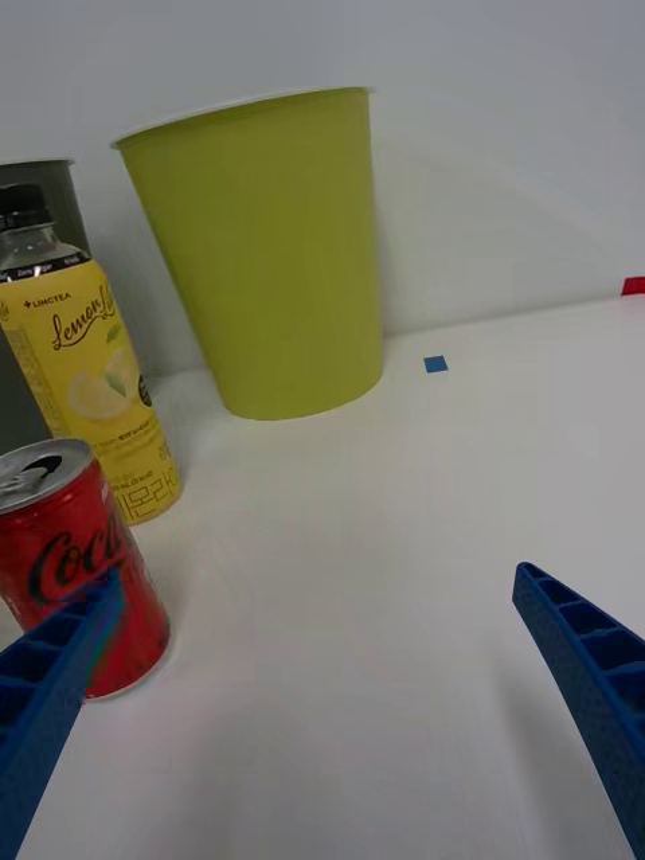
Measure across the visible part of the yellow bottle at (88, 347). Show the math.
True size ≈ 6.1 cm
Opposite edges: (24, 373), (127, 333)
Size in pixels = √((127 − 24)² + (373 − 333)²) = 110 px
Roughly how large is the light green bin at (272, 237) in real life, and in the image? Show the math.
True size ≈ 22.6 cm
Opposite edges: (238, 105), (308, 413)
Size in pixels = √((308 − 238)² + (413 − 105)²) = 316 px
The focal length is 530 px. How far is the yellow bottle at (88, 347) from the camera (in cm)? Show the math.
Depth = focal length × true size / size in pixels = 530 × 6.1 / 110 = 29.4 cm
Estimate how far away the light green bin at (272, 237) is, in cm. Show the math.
Depth = focal length × true size / size in pixels = 530 × 22.6 / 316 = 37.9 cm
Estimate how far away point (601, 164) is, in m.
0.507
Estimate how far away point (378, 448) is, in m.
0.377
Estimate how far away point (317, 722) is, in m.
0.201
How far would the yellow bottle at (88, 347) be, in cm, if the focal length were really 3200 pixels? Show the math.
Depth = focal length × true size / size in pixels = 3200 × 6.1 / 110 = 177.5 cm
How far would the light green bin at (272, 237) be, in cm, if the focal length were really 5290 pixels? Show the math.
Depth = focal length × true size / size in pixels = 5290 × 22.6 / 316 = 378.3 cm
